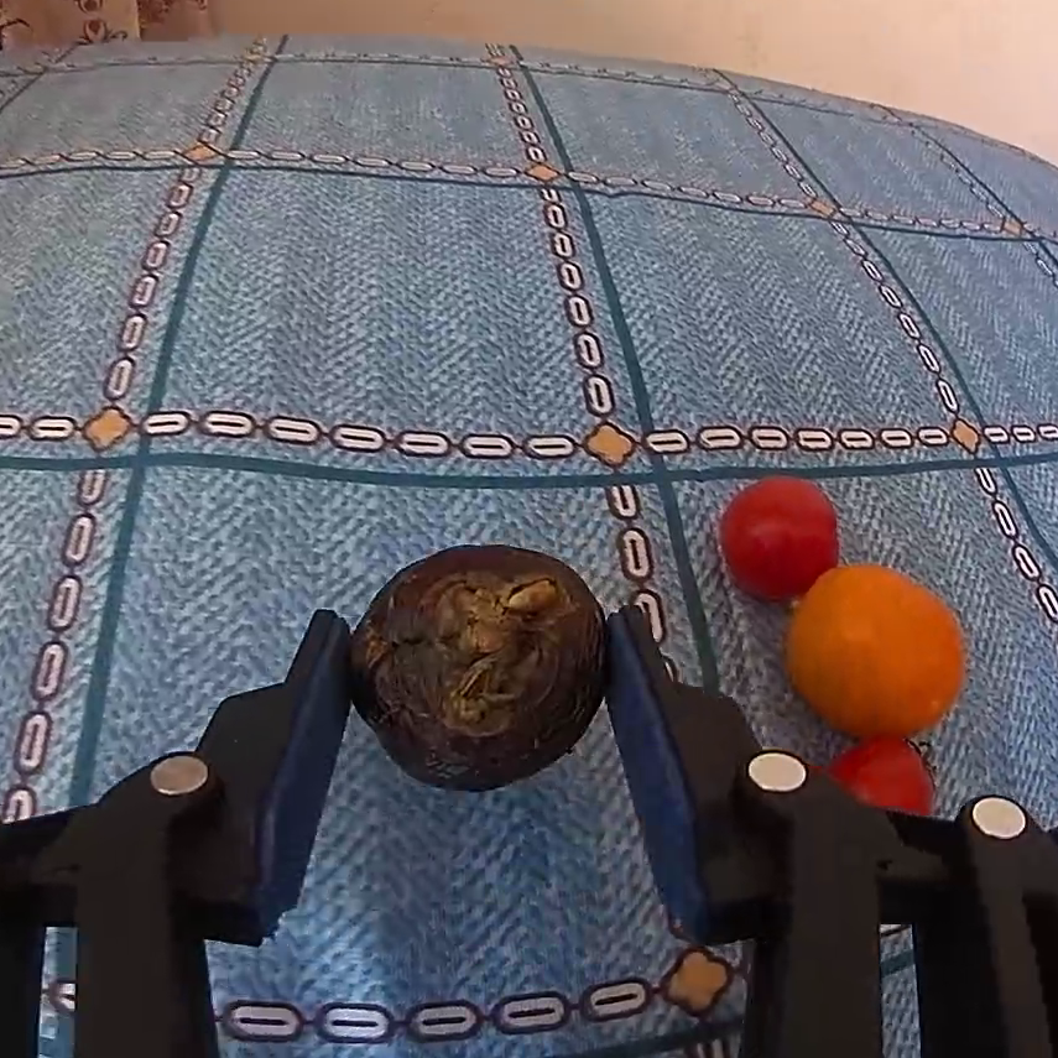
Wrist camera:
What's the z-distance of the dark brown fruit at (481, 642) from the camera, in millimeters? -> 106 millimeters
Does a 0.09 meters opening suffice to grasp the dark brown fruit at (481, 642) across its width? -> yep
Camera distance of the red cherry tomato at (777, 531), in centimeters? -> 15.8 centimeters
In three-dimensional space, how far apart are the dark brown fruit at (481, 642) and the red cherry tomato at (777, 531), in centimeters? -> 8.4 centimeters
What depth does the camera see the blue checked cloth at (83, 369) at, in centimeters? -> 18.4 centimeters
